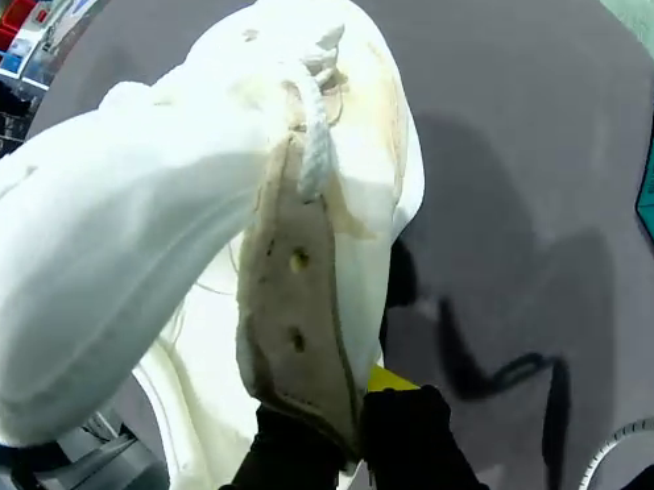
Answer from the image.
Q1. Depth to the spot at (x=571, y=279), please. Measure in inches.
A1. 6.7 inches

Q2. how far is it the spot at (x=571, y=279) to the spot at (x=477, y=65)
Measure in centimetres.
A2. 20.7 centimetres

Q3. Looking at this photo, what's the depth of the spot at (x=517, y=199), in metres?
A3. 0.180 metres

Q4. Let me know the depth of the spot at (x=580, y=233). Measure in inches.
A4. 6.6 inches

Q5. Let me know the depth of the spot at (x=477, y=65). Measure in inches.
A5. 7.3 inches

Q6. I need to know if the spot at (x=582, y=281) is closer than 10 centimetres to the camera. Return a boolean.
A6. False

